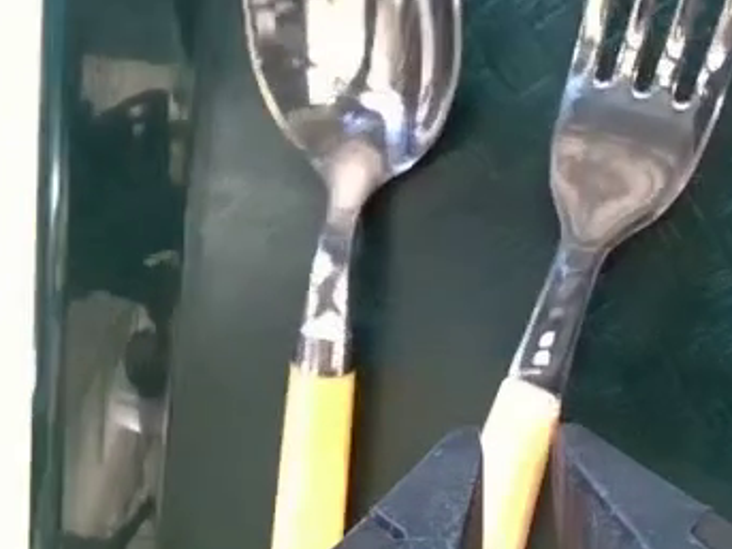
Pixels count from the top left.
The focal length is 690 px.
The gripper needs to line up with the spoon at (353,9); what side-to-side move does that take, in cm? 2.9 centimetres left
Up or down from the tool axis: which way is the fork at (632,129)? up
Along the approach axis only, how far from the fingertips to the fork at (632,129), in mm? approx. 17 millimetres
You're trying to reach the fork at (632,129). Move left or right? right
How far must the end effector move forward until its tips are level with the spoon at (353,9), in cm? approx. 3.3 centimetres
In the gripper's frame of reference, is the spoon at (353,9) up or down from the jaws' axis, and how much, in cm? 6.6 centimetres up
